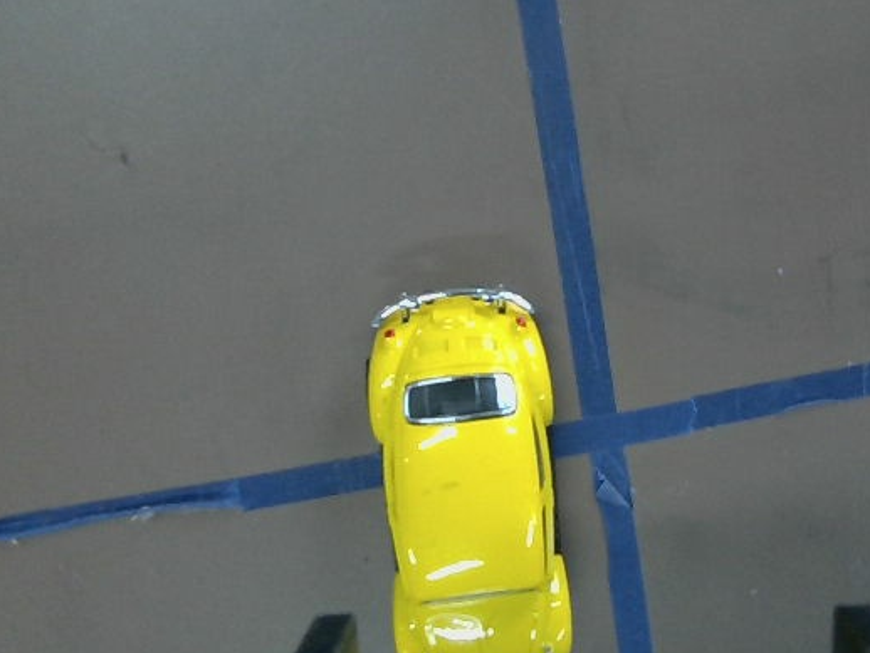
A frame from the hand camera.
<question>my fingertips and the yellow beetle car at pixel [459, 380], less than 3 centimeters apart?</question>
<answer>no</answer>
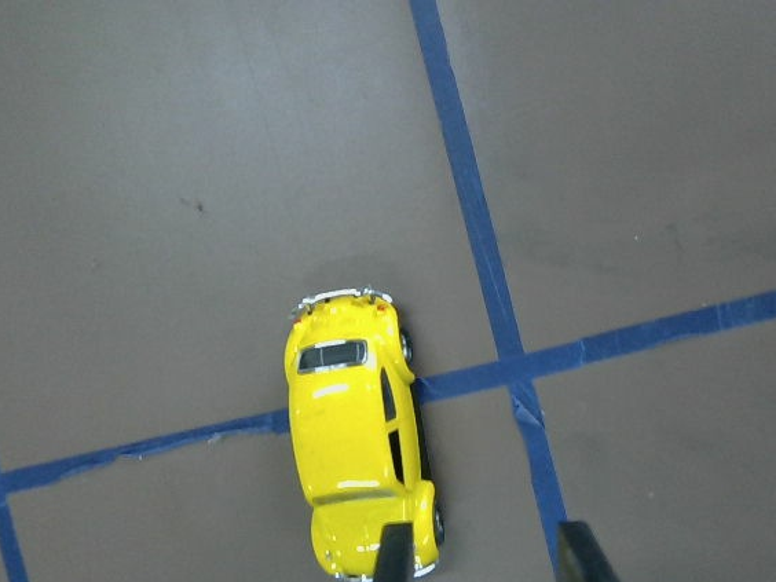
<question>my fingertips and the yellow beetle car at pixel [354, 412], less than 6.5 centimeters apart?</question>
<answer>no</answer>
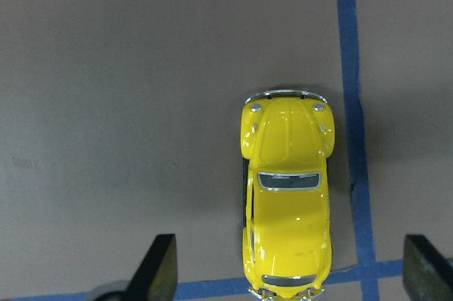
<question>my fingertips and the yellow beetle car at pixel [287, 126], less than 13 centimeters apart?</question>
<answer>yes</answer>
